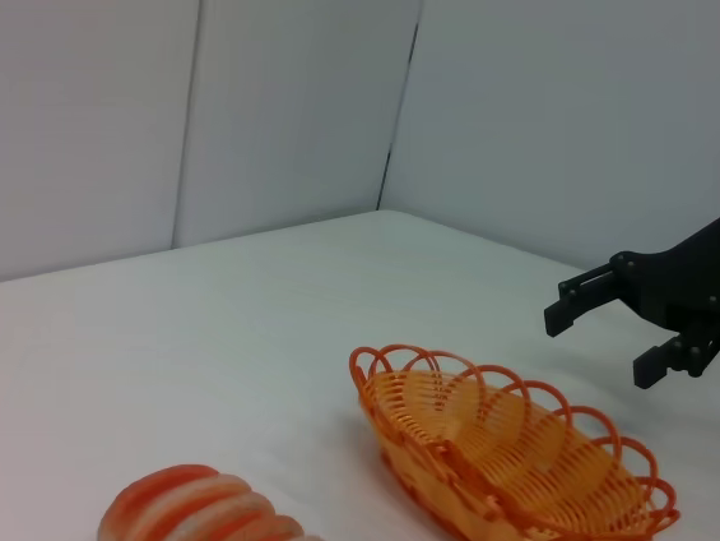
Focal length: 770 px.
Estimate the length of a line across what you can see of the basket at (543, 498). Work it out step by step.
Real size ≈ 14.5 cm
Edges: (358, 390), (650, 540)
Size in the image = √((650 − 358)² + (540 − 390)²) = 328 px
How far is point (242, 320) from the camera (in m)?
0.541
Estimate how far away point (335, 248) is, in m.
0.755
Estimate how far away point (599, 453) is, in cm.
39.5
